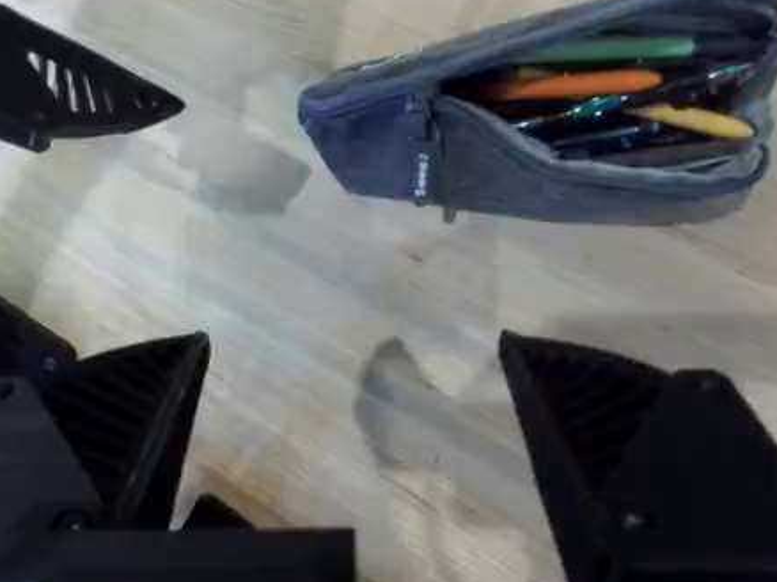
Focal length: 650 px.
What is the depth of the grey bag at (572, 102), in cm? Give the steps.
Real size ≈ 22.3 cm
Edge pixels: (300, 102), (769, 102)
Size in pixels = 769 - 300 = 469 px
Distance = focal length · real size / size in pixels = 650 · 22.3 / 469 = 30.9 cm
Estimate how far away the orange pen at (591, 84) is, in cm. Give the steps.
Real size ≈ 7.8 cm
Edge pixels: (490, 93), (661, 78)
Size in pixels = √((661 - 490)² + (93 - 78)²) = 172 px
Distance = focal length · real size / size in pixels = 650 · 7.8 / 172 = 29.5 cm
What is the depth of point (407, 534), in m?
0.39
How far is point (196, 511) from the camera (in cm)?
41.8
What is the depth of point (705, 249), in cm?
34.3
